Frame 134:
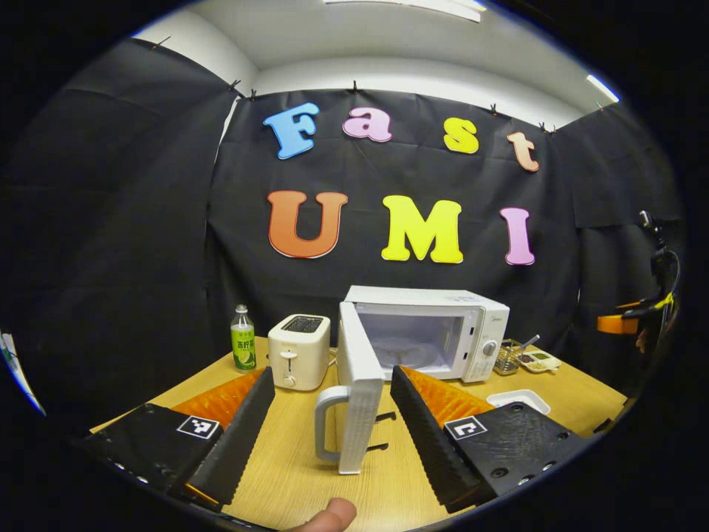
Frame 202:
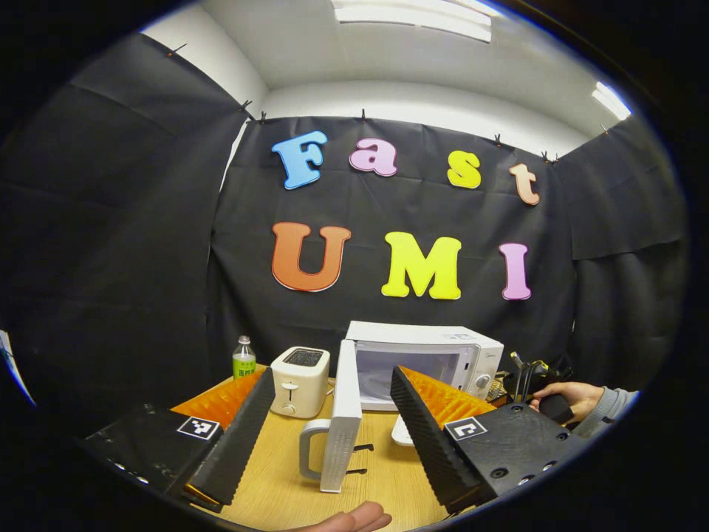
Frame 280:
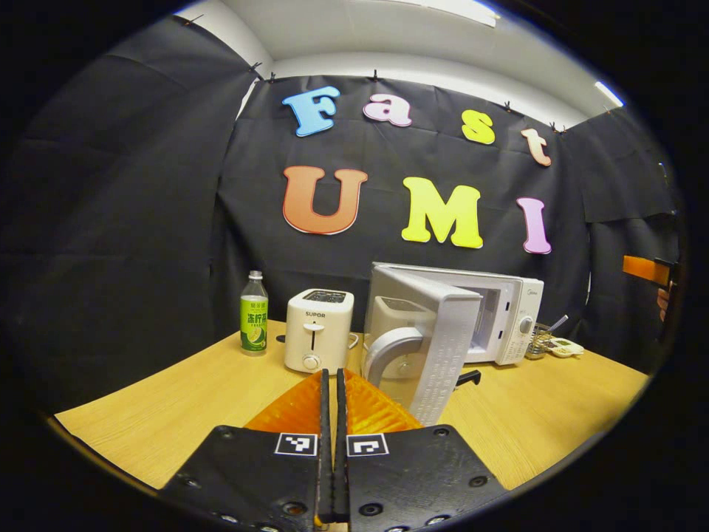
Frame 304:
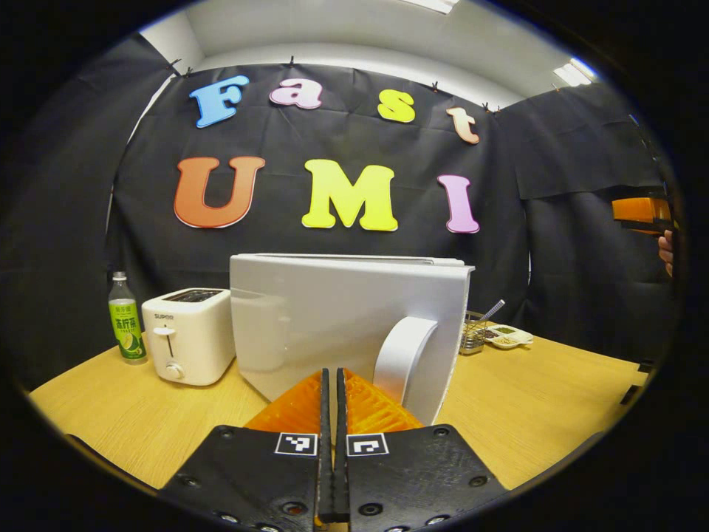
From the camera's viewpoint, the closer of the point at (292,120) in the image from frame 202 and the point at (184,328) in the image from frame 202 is the point at (184,328) in the image from frame 202.
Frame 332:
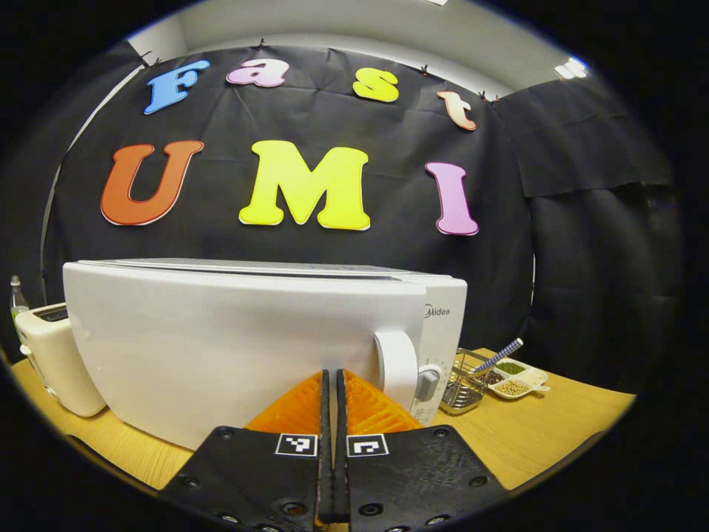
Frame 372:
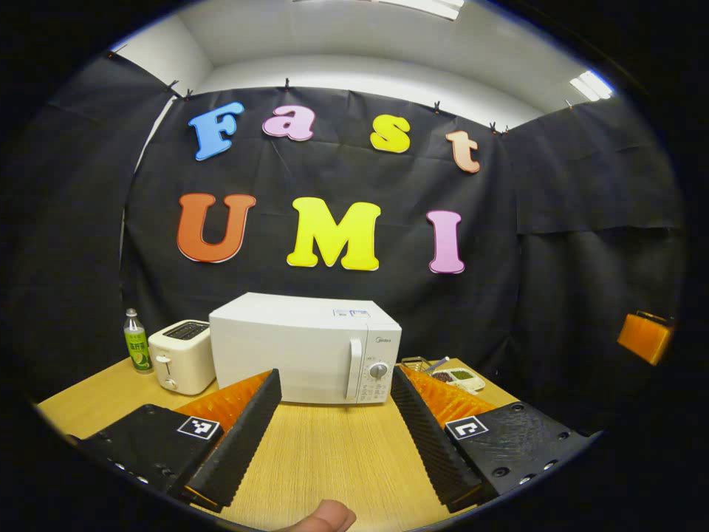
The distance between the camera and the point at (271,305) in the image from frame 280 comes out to 30in.
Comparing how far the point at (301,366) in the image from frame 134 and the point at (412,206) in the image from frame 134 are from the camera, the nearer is the point at (301,366) in the image from frame 134.
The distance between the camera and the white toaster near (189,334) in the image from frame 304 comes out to 11in.
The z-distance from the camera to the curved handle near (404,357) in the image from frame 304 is 5in.
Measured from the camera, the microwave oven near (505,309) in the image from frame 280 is 17in away.
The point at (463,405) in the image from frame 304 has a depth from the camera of 11in.
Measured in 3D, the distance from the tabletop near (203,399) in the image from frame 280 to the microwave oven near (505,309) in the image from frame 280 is 23in.
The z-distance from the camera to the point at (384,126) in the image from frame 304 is 32in.
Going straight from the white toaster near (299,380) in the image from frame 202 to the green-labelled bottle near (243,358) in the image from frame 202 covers 6in.
